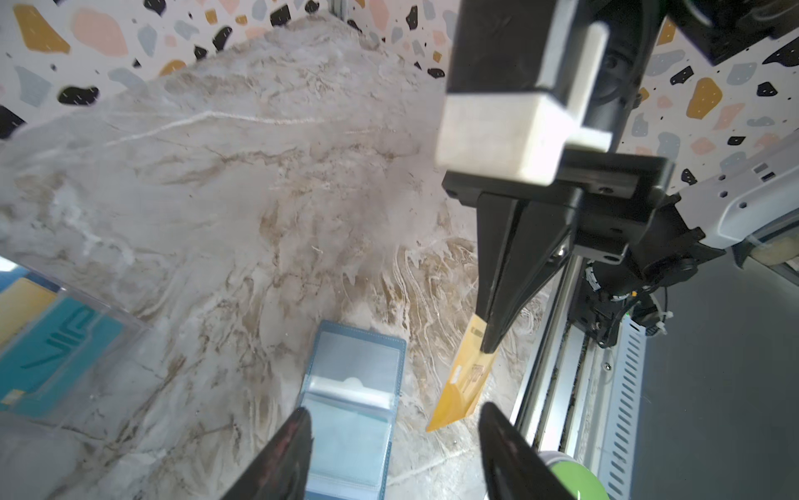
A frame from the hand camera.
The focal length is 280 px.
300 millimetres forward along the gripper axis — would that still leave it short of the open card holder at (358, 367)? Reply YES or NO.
NO
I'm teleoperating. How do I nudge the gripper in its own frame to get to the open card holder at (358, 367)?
Shift 36 millimetres left, 147 millimetres down and 168 millimetres forward.
